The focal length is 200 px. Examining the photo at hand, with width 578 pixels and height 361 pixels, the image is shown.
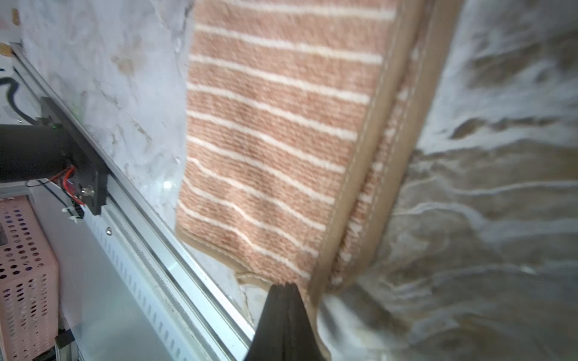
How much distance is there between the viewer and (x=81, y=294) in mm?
372

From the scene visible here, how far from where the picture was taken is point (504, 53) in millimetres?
64

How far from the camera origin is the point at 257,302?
136 mm

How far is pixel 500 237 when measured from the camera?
0.070 metres

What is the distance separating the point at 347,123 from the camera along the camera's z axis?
0.079m

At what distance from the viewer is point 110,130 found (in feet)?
0.712

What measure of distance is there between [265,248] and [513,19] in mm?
122

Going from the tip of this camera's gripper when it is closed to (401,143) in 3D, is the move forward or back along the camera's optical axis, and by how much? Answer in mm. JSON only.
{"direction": "back", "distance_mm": 18}

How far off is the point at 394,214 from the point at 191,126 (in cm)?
11.6

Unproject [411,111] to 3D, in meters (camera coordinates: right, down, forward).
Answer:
(0.046, -0.023, 0.074)

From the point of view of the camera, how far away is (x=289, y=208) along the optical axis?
97 millimetres

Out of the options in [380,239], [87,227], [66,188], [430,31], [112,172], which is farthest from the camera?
[87,227]

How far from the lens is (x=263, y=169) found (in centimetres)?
10.0

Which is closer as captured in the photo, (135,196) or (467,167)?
(467,167)

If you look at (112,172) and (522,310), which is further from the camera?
(112,172)

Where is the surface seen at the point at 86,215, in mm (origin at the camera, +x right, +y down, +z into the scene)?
(-282, 48, 287)

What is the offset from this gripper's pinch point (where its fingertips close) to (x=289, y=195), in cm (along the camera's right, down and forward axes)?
(0.1, -4.3, 0.1)

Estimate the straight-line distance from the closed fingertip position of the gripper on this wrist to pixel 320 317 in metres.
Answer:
0.033

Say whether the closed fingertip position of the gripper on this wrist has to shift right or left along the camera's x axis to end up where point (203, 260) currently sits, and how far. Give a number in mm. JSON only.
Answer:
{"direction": "left", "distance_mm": 65}

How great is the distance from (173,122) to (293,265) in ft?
0.438

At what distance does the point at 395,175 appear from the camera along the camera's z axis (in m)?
0.080

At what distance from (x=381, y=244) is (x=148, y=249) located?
22.7 cm

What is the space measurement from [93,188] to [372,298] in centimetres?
30.6

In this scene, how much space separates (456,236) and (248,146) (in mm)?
94

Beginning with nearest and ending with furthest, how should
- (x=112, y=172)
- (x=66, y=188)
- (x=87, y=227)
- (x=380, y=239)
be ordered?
1. (x=380, y=239)
2. (x=112, y=172)
3. (x=66, y=188)
4. (x=87, y=227)

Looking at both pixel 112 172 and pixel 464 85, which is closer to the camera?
pixel 464 85

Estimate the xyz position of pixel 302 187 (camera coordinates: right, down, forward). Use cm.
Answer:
(0.8, 0.4, 9.2)
